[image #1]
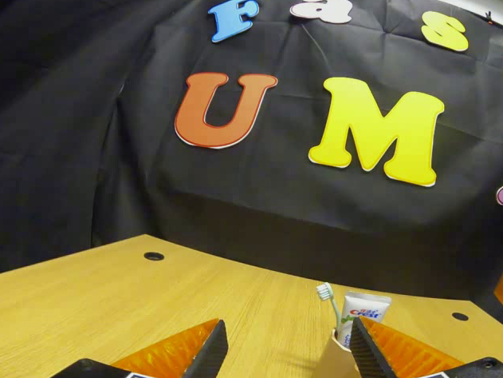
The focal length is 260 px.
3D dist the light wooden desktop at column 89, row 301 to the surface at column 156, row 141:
55.8 centimeters
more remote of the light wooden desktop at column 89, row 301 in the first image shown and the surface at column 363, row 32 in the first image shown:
the surface at column 363, row 32 in the first image shown
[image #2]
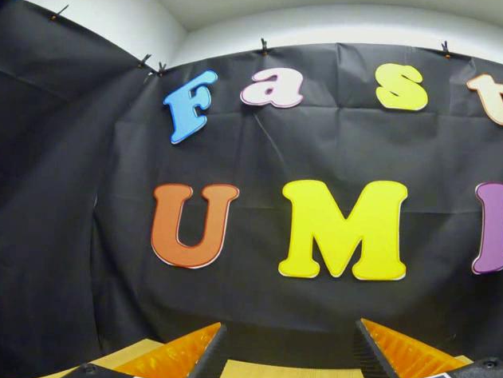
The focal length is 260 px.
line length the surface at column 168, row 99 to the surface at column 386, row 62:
77.5 centimeters
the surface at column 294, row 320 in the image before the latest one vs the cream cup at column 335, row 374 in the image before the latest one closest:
the cream cup at column 335, row 374 in the image before the latest one
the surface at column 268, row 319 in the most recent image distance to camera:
55.5 centimeters
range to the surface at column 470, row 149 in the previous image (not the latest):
51.7 centimeters
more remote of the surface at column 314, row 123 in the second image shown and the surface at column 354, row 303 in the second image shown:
the surface at column 314, row 123 in the second image shown
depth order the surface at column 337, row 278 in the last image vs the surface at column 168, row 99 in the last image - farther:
the surface at column 168, row 99 in the last image
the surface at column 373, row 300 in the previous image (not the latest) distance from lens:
19.7 centimeters
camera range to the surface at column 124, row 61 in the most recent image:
86.5 centimeters
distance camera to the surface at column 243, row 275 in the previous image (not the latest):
58.0 centimeters
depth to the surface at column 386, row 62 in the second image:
67.5 centimeters
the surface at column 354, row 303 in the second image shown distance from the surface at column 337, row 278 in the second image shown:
8.6 centimeters
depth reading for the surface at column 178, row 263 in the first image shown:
56.9 centimeters
